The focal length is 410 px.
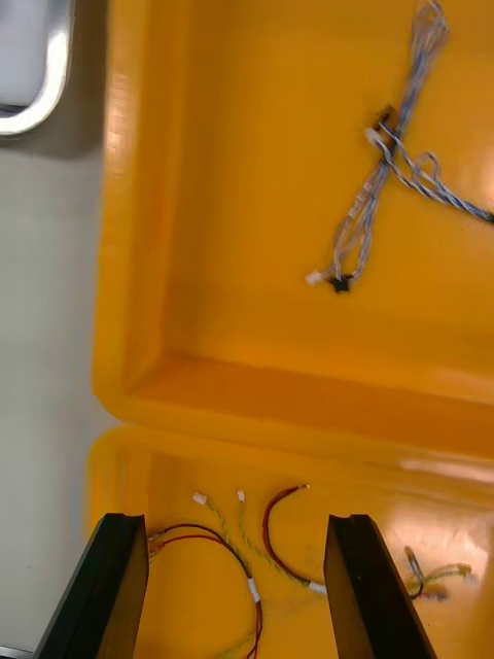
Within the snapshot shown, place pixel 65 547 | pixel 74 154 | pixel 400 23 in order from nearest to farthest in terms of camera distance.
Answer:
pixel 400 23
pixel 74 154
pixel 65 547

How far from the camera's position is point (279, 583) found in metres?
0.32

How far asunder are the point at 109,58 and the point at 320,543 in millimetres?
328

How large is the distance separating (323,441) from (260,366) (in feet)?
0.24

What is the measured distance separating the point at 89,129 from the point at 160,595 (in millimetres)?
351

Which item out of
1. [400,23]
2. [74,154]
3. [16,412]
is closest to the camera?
[400,23]

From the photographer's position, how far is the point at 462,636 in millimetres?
315

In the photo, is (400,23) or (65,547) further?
(65,547)

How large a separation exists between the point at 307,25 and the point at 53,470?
1.087 feet

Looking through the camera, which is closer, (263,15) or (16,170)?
(263,15)

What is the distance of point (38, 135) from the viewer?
245mm

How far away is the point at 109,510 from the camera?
23.2 cm

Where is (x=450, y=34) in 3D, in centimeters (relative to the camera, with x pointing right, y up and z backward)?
(11.2, 15.5, -21.2)

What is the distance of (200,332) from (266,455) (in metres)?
0.09

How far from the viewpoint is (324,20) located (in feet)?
0.71

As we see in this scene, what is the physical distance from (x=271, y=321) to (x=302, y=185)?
0.08 m

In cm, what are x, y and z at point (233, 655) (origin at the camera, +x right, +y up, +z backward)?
(-0.4, -27.6, -34.0)

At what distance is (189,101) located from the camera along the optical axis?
0.760 feet

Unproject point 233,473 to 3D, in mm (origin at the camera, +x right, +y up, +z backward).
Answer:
(-4, -104, -293)

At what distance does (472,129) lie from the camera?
222 mm

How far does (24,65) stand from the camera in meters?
0.23

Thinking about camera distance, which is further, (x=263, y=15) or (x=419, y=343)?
(x=419, y=343)

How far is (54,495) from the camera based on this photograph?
1.004ft
